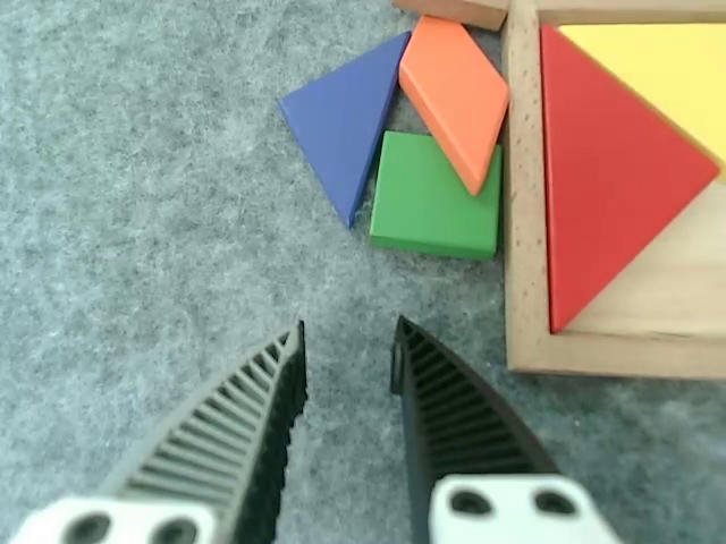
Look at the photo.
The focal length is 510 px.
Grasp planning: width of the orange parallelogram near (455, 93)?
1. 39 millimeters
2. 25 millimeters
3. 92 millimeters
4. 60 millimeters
2.
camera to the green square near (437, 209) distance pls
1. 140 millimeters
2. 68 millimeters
1.
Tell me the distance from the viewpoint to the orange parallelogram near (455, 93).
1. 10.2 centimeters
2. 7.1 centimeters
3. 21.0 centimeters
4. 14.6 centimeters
4.
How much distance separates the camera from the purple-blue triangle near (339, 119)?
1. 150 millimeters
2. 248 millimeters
1.
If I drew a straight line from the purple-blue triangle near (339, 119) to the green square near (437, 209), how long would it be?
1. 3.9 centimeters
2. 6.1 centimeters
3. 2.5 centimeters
1.
